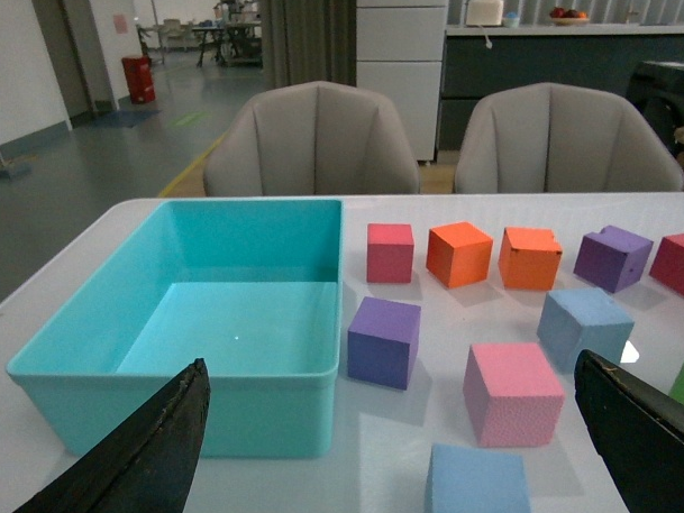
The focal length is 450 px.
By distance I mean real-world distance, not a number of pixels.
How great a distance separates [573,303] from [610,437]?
38.8 cm

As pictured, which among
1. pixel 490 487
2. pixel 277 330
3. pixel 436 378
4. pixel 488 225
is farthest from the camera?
pixel 488 225

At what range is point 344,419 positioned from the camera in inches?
15.46

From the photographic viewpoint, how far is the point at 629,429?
0.083 meters

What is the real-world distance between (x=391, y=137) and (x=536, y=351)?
0.697 metres

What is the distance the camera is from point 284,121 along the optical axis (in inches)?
40.74

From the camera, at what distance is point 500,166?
1.015m

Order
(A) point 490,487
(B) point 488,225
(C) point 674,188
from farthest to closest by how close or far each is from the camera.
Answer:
(C) point 674,188 > (B) point 488,225 > (A) point 490,487

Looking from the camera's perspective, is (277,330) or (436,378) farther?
(277,330)

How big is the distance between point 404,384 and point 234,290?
266 mm

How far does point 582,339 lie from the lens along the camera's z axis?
1.359ft

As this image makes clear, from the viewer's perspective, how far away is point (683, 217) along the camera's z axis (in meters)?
0.766

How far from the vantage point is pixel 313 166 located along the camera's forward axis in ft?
3.504

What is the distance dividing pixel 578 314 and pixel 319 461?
0.893 feet

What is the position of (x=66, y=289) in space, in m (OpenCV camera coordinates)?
(-0.368, 0.043, 0.590)

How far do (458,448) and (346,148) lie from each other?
82.6 centimetres

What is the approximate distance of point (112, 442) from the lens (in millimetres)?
73

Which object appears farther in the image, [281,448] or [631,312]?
[631,312]

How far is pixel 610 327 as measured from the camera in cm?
41.0

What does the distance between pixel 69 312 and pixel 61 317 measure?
0.040 feet

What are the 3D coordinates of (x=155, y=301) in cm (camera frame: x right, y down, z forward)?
(-22.7, 5.5, 54.1)

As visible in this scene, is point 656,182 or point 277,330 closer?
point 277,330

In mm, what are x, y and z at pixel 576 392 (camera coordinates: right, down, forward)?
(53, 31, 101)
